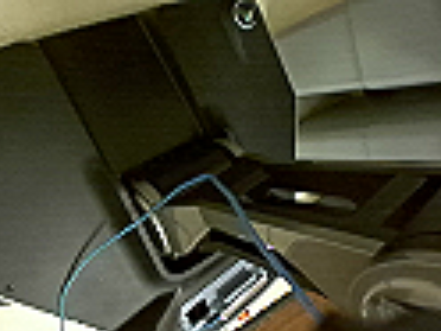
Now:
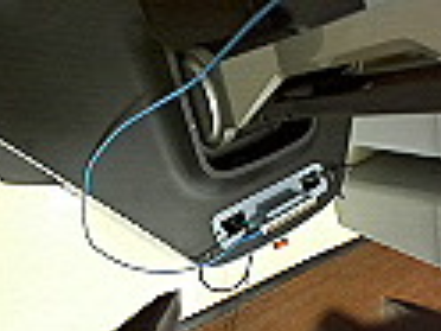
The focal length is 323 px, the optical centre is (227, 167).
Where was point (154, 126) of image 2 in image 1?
[116, 250]
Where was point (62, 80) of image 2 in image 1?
[32, 226]
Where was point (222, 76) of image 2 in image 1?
[166, 217]
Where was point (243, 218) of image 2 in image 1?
[205, 304]
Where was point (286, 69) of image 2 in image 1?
[211, 225]
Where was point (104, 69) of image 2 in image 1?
[68, 208]
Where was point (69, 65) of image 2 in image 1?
[37, 213]
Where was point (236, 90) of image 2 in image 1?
[179, 227]
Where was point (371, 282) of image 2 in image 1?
hidden
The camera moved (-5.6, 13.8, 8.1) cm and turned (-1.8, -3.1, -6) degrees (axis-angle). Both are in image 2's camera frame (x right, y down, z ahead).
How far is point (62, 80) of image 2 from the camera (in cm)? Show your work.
In image 1: (32, 226)
Lens distortion: small
Without the rotation = (32, 226) rotated by (1.8, 3.1, 6) degrees = (51, 195)
Disparity in y = 195 − 80 = 115 px
Pixels from centre = 195 − 167 = 28 px
Depth = (focal length × move down − pixels from centre × move ahead) ÷ disparity = (323 × 13.8 − 28 × 8.1) ÷ 115 = (4457.4 − 226.8) ÷ 115 = 4230.6 ÷ 115 = 36.8 cm
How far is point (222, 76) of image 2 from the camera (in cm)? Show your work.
In image 1: (166, 217)
Lens distortion: small
Without the rotation = (166, 217) rotated by (1.8, 3.1, 6) degrees = (180, 201)
Disparity in y = 201 − 76 = 125 px
Pixels from centre = 201 − 167 = 34 px
Depth = (focal length × move down − pixels from centre × move ahead) ÷ disparity = (323 × 13.8 − 34 × 8.1) ÷ 125 = (4457.4 − 275.4) ÷ 125 = 4182 ÷ 125 = 33.5 cm
